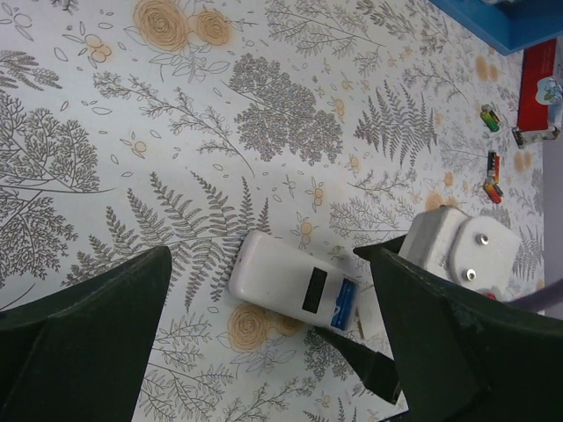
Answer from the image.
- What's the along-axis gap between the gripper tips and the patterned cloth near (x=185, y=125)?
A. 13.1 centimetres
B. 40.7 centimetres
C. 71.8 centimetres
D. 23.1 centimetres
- A
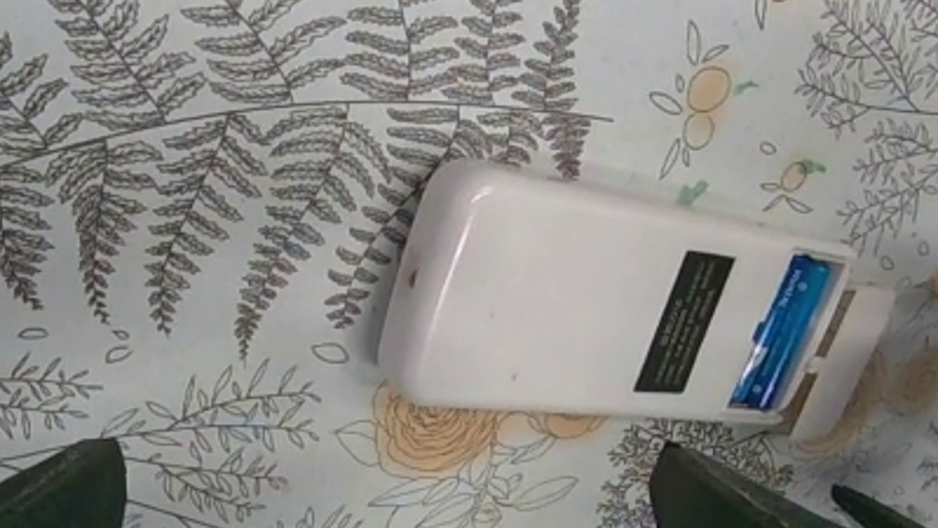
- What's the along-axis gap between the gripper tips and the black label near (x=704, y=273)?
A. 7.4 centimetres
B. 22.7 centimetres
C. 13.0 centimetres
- A
